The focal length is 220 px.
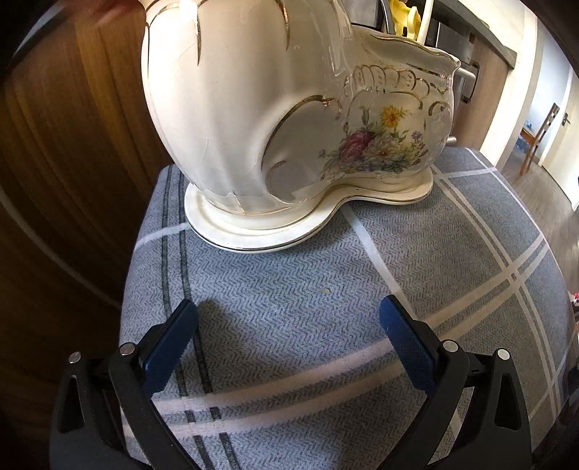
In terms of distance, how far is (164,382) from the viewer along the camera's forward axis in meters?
0.064

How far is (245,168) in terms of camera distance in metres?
0.074

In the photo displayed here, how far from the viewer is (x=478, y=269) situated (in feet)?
0.397

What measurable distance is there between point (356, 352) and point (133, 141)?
335 mm

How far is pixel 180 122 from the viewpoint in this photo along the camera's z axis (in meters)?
0.060

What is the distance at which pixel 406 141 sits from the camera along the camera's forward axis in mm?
93

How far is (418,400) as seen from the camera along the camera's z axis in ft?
0.258

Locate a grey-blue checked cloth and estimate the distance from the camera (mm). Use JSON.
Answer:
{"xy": [326, 325], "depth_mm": 108}

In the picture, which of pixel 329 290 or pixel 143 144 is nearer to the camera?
pixel 329 290

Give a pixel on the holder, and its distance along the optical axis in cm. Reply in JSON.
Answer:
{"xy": [290, 109], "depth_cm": 5.9}

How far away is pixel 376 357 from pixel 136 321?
0.456ft

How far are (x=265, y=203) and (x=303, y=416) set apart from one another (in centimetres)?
10.2

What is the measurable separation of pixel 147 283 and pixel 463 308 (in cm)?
20.5

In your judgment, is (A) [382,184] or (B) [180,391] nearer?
(B) [180,391]

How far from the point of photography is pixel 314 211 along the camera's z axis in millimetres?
120

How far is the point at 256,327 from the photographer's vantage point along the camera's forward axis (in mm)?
108

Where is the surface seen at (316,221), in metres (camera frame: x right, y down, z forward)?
(0.014, -0.009, 0.118)

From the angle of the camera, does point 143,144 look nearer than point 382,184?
No

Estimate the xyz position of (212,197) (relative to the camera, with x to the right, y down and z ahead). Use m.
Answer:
(-0.037, -0.020, 0.101)
